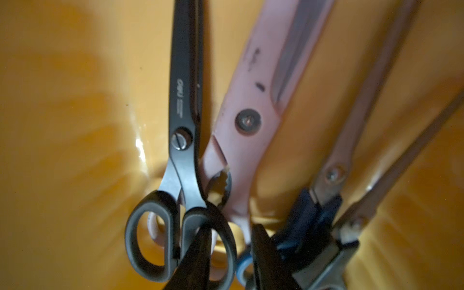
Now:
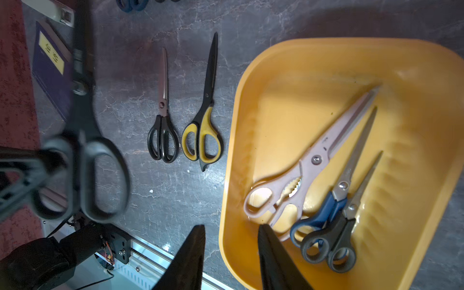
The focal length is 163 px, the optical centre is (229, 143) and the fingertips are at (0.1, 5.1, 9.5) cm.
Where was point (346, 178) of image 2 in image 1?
[342, 160]
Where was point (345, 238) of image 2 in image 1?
[332, 274]
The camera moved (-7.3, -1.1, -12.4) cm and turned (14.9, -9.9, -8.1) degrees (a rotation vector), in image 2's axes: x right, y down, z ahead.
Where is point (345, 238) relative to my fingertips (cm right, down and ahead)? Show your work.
Same point in image 1: (332, 274)
Lens distortion: small
Corrected for the turn = (332, 274) rotated by (-14.9, 9.9, 8.1) degrees = (392, 426)
Shift in y = 426 - 238 = 188 px
Pixels from centre = 426 - 143 = 283 px
Depth = (focal length * move down - pixels from centre * move ahead) / shift = (163 * (-1.1) - 283 * (-12.4)) / 188 = (-179.3 - (-3509.2)) / 188 = 3329.9 / 188 = 17.7 cm
Right of the camera: about 12.7 cm
Down from the camera: about 9.7 cm
From the fingertips = (right, down, depth) - fingertips = (12.7, 9.7, 17.7) - (0.1, 5.1, 9.5) = (12.6, 4.6, 8.2) cm
Between the fingers? no
